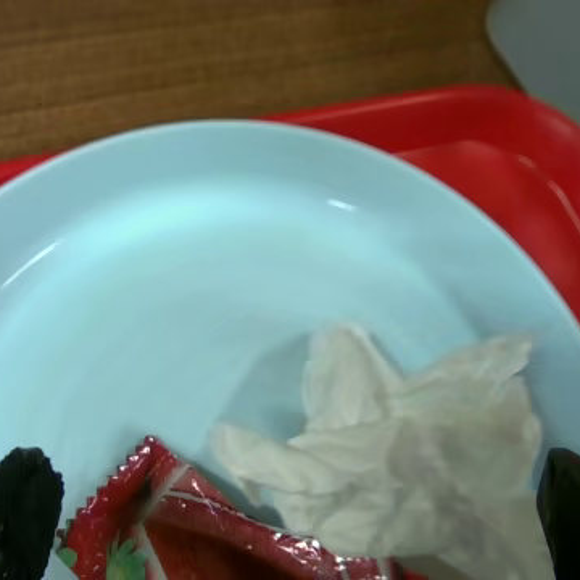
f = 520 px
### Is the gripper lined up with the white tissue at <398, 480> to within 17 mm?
no

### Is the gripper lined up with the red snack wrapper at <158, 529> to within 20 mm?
no

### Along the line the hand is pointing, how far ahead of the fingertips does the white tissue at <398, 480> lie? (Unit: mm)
approximately 14 mm

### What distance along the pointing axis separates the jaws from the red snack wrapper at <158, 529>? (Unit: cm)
approximately 0.5 cm

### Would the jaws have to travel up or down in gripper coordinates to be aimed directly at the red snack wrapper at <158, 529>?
down

